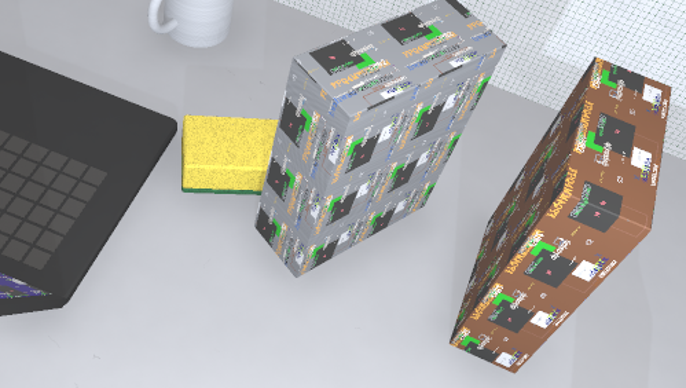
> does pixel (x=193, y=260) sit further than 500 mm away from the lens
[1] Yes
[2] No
1
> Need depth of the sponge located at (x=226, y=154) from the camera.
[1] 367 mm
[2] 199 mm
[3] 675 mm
3
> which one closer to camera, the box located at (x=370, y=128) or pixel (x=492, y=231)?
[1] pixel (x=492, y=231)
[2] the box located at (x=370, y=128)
2
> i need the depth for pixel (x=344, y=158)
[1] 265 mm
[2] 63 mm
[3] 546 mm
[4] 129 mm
3
